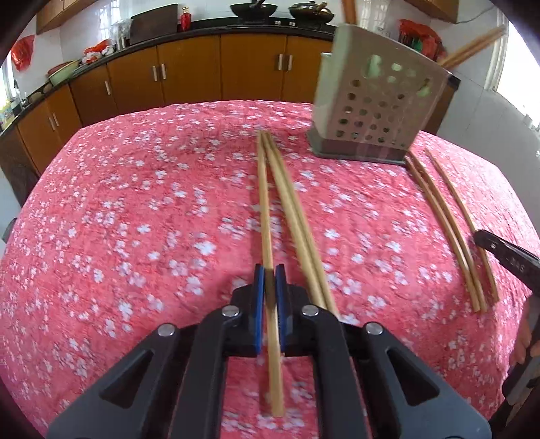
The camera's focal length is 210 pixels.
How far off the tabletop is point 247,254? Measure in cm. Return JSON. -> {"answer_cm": 0.0}
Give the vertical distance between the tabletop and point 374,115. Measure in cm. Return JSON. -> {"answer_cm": 5.9}
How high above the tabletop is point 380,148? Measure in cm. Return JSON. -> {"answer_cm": 1.9}
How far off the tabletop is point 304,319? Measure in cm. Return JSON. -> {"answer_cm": 4.6}
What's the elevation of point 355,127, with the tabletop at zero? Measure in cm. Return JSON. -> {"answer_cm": 4.0}
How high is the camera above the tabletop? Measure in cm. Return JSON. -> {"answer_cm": 12.7}
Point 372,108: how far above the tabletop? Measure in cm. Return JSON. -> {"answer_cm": 6.6}
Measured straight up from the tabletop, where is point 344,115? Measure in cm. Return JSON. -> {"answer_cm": 5.3}
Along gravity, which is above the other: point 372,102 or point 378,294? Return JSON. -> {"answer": "point 372,102"}
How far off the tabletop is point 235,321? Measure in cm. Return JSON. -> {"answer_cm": 4.5}
